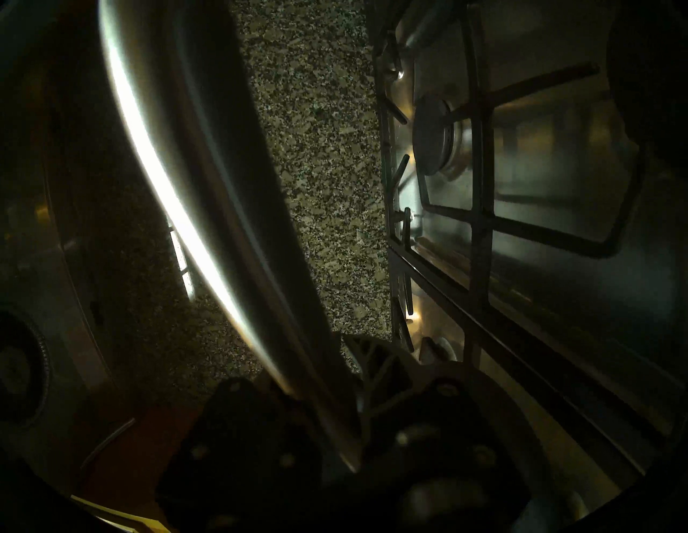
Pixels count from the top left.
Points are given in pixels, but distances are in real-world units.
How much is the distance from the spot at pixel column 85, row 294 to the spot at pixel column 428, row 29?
~66.0 centimetres

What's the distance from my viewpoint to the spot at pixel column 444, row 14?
~16.5 centimetres

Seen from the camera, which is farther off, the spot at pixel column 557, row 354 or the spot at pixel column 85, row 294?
the spot at pixel column 85, row 294

